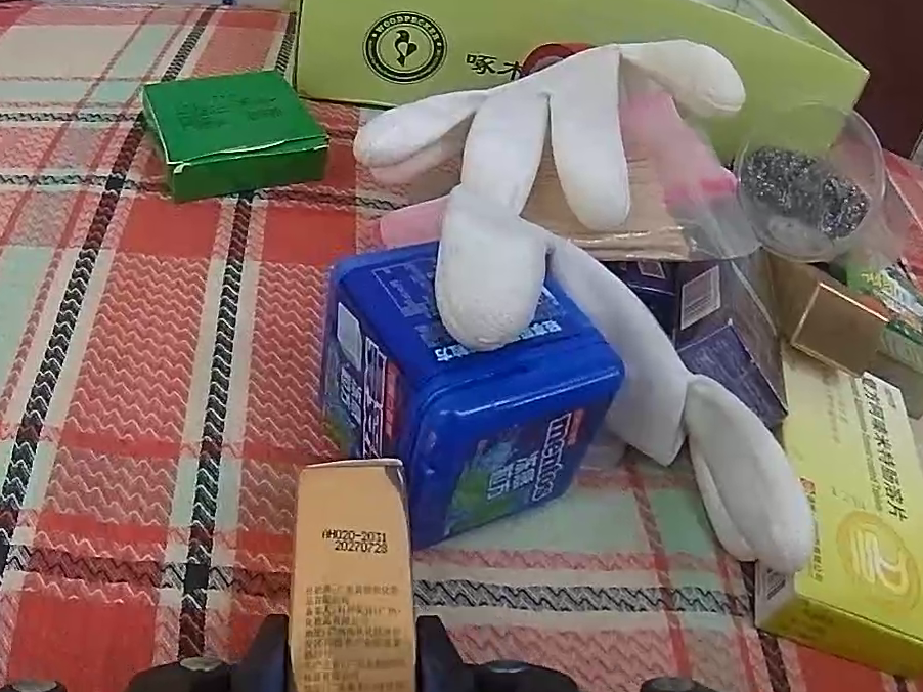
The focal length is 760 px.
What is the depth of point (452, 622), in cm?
17.7
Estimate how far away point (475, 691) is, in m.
0.103
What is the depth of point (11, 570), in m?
0.168
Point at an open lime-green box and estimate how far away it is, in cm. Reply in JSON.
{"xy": [570, 23], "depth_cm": 28.4}
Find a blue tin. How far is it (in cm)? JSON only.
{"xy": [473, 412], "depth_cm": 15.4}
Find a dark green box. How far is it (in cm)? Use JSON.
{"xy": [234, 132], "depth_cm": 26.7}
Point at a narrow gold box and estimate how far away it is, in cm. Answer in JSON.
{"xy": [355, 637], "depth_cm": 12.4}
